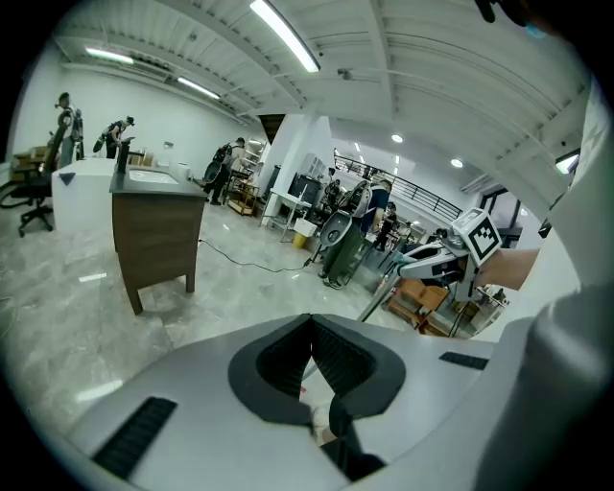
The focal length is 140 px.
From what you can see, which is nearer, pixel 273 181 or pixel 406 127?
pixel 406 127

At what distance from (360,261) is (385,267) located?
3.220 ft

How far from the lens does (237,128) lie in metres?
4.046

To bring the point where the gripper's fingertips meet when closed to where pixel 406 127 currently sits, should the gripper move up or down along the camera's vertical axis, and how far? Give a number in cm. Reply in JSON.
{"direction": "up", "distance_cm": 205.7}

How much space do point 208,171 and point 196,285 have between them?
2509mm

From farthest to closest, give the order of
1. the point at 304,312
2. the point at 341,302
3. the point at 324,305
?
1. the point at 341,302
2. the point at 324,305
3. the point at 304,312

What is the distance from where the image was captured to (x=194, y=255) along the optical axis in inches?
30.86

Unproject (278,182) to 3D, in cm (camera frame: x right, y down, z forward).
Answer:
(-60.7, -125.6, 278.8)

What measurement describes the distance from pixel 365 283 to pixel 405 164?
6.598 metres

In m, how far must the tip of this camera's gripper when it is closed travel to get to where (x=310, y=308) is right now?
1.361

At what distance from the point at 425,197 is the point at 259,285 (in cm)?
799.1

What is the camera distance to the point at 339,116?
2305mm

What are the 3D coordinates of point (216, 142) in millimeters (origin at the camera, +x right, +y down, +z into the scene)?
(-3098, -3433, 3794)

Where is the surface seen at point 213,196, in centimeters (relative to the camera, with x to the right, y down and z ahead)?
(-202.2, -102.7, 268.3)

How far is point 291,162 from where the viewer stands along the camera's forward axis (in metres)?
2.633

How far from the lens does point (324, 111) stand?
2.320 m

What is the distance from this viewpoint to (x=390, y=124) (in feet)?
6.251

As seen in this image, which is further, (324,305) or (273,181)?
(273,181)

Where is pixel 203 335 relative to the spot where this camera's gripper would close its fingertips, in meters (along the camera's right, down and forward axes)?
(-0.642, 0.499, 0.570)

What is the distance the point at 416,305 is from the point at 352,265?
124.4 cm

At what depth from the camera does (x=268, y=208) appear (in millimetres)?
2887

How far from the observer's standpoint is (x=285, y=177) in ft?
8.944

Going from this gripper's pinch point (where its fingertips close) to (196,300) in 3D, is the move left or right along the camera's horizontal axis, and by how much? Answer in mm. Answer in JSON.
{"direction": "left", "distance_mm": 815}

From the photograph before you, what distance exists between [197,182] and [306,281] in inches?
187.43

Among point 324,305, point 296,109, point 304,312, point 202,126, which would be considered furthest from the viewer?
point 202,126

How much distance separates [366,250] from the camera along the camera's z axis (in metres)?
1.954
